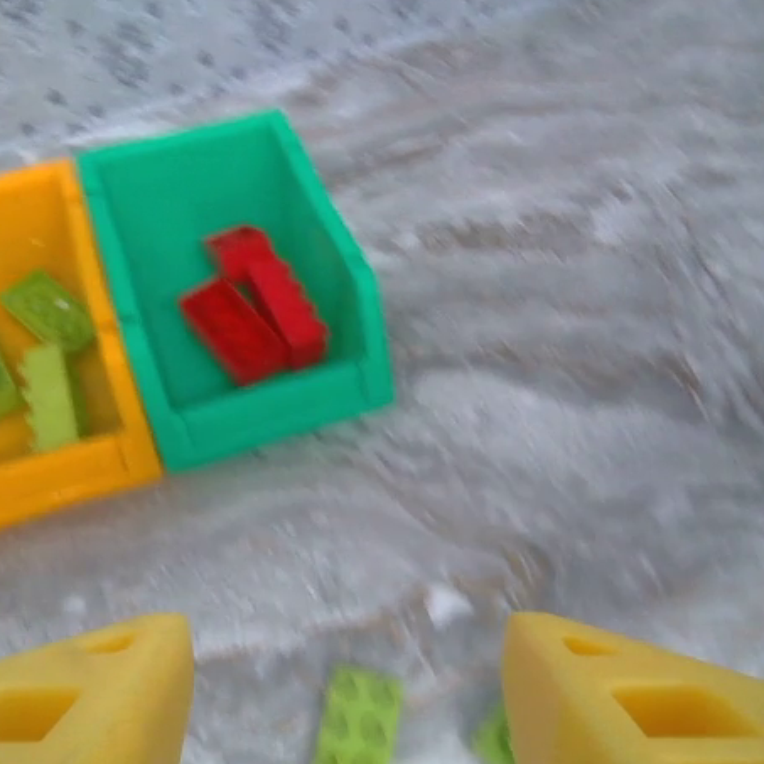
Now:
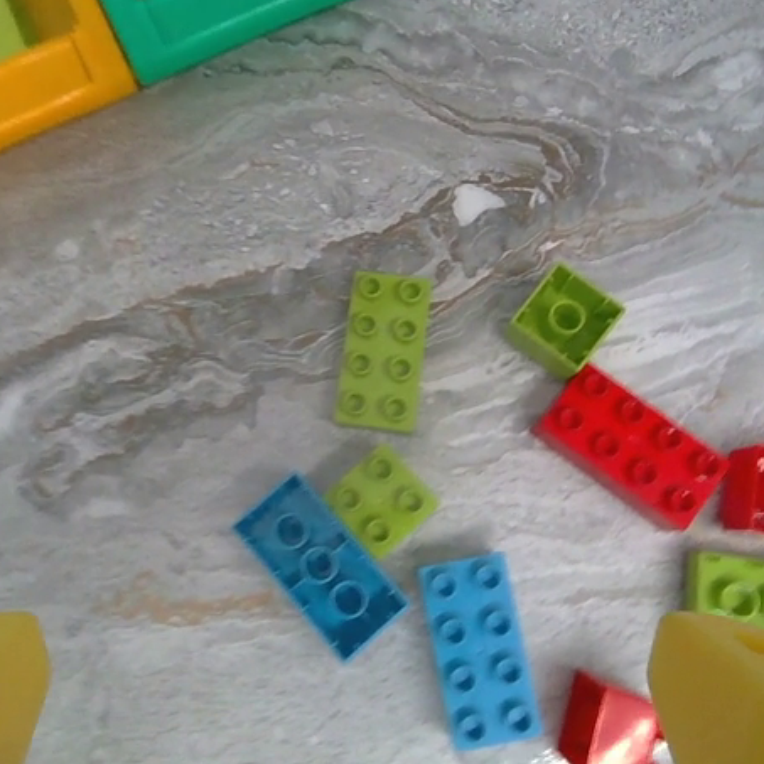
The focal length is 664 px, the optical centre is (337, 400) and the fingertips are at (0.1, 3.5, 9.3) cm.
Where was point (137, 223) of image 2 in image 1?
[143, 587]
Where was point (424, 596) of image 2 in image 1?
out of view
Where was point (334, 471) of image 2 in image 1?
out of view
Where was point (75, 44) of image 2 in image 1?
[117, 444]
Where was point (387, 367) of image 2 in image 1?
out of view
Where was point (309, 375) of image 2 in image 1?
[280, 762]
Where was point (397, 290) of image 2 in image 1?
[370, 689]
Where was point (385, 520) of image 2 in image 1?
out of view
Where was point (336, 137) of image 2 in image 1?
[330, 527]
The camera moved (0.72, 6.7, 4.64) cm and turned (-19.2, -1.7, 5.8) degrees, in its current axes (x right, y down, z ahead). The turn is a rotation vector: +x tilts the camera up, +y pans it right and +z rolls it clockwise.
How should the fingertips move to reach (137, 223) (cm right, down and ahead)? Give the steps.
In image 1: (143, 587)
Lens distortion: small
Corrected for the turn = (143, 587) rotated by (19.2, 1.7, -5.8) degrees = (179, 376)
Parallax in y = 376 − 223 = 153 px
Pixels from centre = 376 − 400 = -24 px
Depth = (focal length × move down − pixels from centre × move ahead) / parallax = (664 × 6.7 − (-24) × 4.64) / 153 = (4448.8 − (-111.36)) / 153 = 4560.16 / 153 = 29.8 cm
Right of the camera = (x − centre x) × depth / focal length = (137 − 337) × 29.8 / 664 = -9.0 cm
Down from the camera = (y − centre y) × depth / focal length = (223 − 400) × 29.8 / 664 = -7.9 cm
From the fingertips = (right, down, depth) − fingertips = (-9.0, -7.9, 29.8) − (0.1, 3.5, 9.3) = (-9.1, -11.4, 20.5) cm
Between the fingers? no
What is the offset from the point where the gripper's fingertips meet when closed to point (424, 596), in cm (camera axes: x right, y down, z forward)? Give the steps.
In image 1: out of view, so can't triangulate
Depth by eye ≈ 23.7 cm
Right of the camera = (x − centre x) × depth / focal length = (424 − 337) × 23.7 / 664 = 3.1 cm
Down from the camera = (y − centre y) × depth / focal length = (596 − 400) × 23.7 / 664 = 7.0 cm
From the fingertips = (right, down, depth) − fingertips = (3.1, 7.0, 23.7) − (0.1, 3.5, 9.3) = (3.0, 3.5, 14.4) cm
Between the fingers? no
